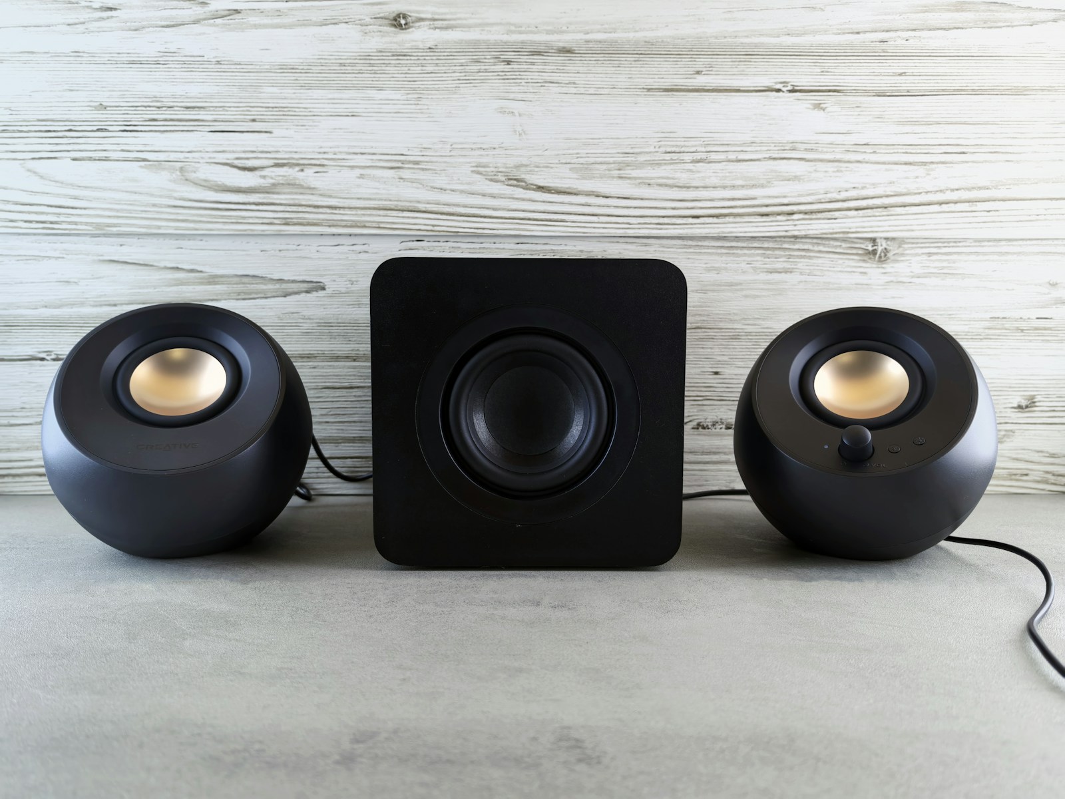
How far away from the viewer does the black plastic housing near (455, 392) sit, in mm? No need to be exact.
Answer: 490
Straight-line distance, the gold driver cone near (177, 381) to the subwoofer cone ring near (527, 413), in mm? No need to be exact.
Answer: 169
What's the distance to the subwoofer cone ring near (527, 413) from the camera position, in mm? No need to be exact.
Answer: 490
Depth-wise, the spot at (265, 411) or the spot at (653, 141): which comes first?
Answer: spot at (265, 411)
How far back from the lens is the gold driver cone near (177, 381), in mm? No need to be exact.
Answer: 503
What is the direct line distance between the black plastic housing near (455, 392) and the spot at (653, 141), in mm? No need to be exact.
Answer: 233
